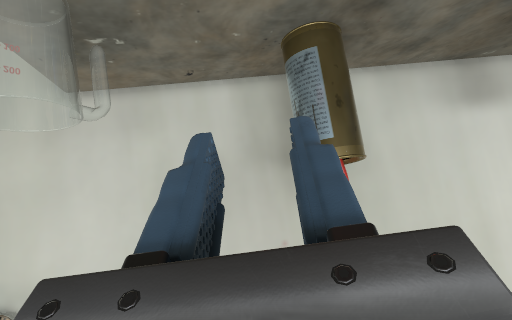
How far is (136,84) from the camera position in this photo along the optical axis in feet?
1.553

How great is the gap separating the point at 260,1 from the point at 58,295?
12.88 inches

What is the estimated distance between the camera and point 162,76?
0.460 meters

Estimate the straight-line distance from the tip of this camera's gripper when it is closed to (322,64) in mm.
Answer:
251

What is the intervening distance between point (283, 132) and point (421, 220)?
0.264 m

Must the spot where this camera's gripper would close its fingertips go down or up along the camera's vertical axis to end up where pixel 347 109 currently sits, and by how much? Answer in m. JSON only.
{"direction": "up", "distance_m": 0.054}

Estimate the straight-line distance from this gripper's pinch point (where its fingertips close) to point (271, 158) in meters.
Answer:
0.338

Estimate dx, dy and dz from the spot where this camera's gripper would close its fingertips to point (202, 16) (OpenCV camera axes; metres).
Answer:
(-0.058, -0.151, 0.182)

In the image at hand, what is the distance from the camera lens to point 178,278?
0.214 ft

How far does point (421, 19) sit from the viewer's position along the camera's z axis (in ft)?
1.329

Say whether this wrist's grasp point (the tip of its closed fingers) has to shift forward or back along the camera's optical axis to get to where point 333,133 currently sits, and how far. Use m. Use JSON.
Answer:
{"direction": "forward", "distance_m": 0.199}

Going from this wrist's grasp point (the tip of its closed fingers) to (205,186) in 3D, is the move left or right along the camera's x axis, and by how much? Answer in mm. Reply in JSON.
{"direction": "left", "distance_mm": 18}

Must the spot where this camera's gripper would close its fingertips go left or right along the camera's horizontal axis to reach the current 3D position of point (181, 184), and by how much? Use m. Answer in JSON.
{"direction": "left", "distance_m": 0.027}

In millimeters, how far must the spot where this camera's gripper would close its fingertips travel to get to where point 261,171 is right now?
333

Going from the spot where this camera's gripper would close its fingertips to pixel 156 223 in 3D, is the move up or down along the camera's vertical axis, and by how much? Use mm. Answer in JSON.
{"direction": "down", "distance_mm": 25}

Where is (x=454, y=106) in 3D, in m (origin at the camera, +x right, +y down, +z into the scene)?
(0.348, -0.094, 0.543)

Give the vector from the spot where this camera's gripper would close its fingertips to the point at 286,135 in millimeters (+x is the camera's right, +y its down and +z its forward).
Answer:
(50, -34, 346)

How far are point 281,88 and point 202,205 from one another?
0.434 meters

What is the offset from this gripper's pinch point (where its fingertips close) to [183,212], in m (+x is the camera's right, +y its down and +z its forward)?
(-0.023, 0.022, -0.054)

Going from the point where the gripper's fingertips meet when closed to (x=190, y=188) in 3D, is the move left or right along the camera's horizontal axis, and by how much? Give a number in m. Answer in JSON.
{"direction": "left", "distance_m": 0.023}
